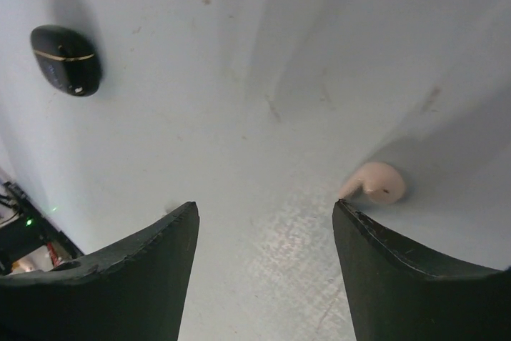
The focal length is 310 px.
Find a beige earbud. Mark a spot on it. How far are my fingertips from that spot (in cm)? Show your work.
Where the fingertips would meet: pixel (265, 206), depth ~ 14.9 cm
Beige earbud: pixel (376, 178), depth ~ 12.9 cm
Ahead = object depth - fingertip depth = 12.9 - 14.9 = -2.0 cm
Right of the fingertips ~ 4.7 cm
Down from the fingertips ~ -1.4 cm
Straight-line distance = sqrt(ahead**2 + right**2 + down**2) = sqrt((-2.0)**2 + 4.7**2 + (-1.4)**2) = 5.3 cm
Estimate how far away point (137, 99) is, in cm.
20.5
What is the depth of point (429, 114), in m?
0.11
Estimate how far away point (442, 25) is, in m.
0.10
